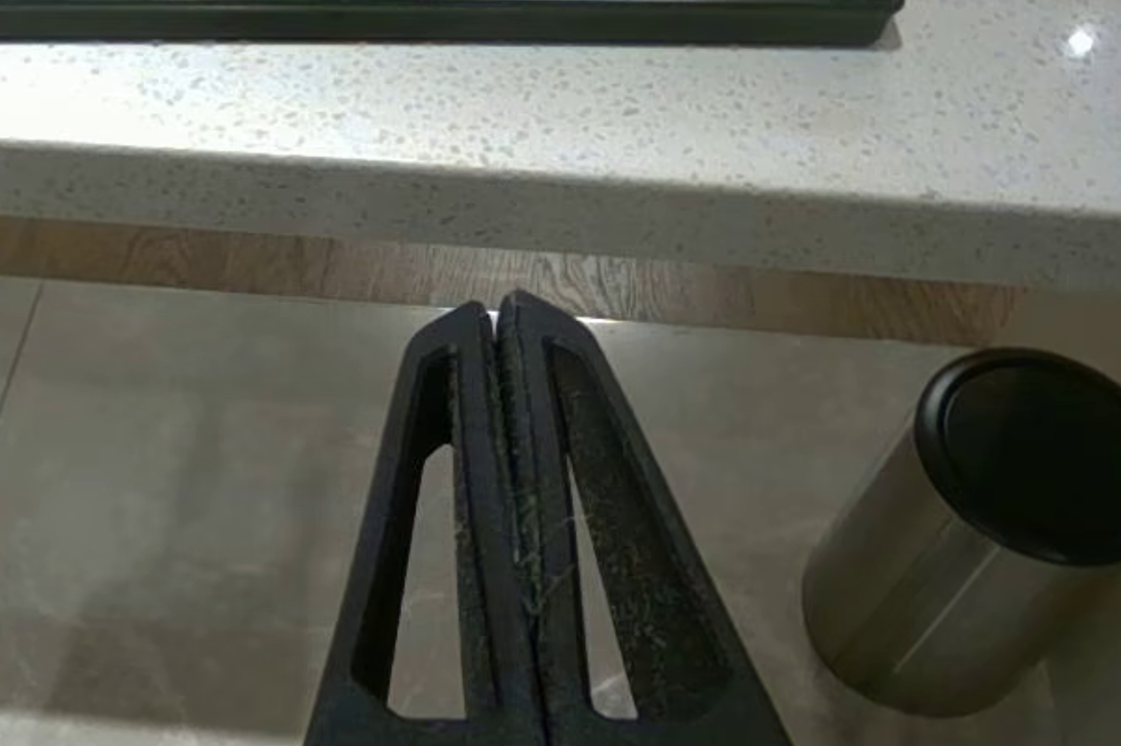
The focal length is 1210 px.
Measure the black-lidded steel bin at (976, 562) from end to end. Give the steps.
Actual span ≈ 36.8 cm
Endpoints: (880, 704), (1103, 376)
Span in the image = sqrt((1103 - 880)^2 + (704 - 376)^2) = 397 px
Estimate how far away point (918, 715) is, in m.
1.154
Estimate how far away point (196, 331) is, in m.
1.432
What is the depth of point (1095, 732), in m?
1.079
